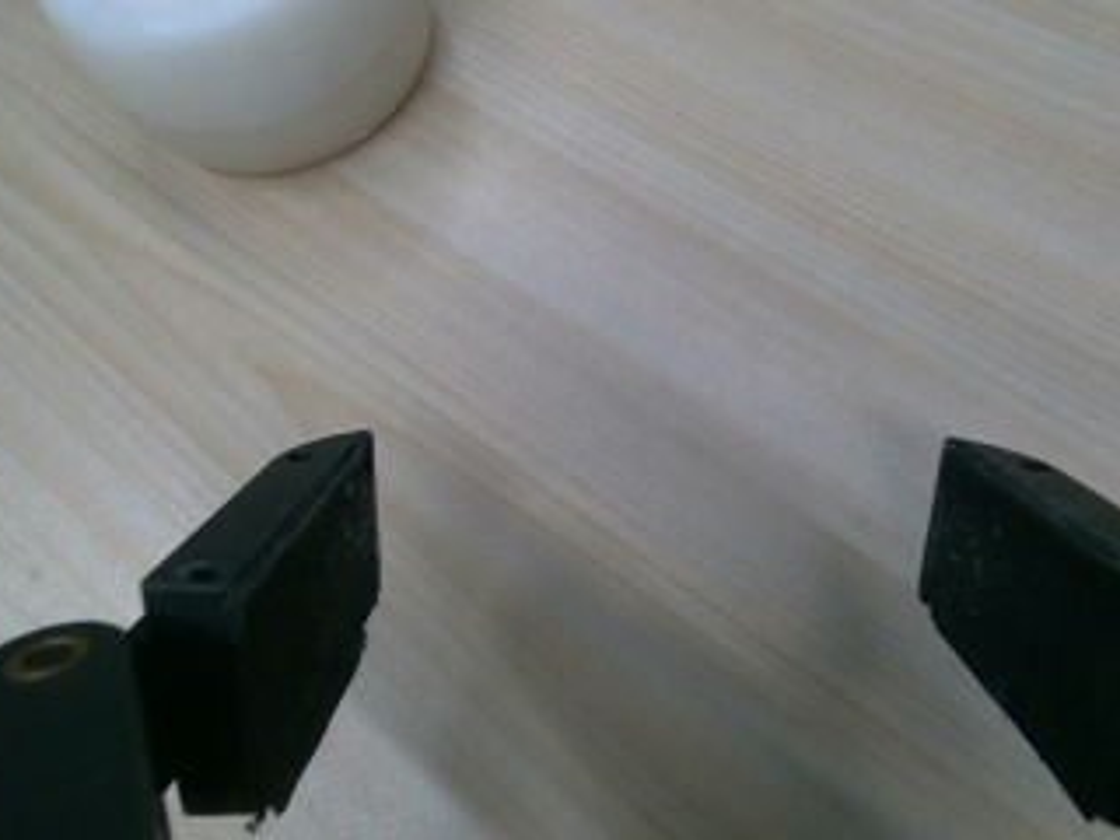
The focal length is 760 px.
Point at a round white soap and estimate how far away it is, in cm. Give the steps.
Location: (253, 82)
Edge pixels: (99, 85), (411, 85)
Span in the image = 411 - 99 = 312 px
Actual span: about 5.3 cm
Depth = focal length * actual span / span in the image = 760 * 5.3 / 312 = 12.9 cm
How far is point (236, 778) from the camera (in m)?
0.065
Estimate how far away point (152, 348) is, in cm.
14.2
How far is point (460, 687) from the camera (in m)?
0.119
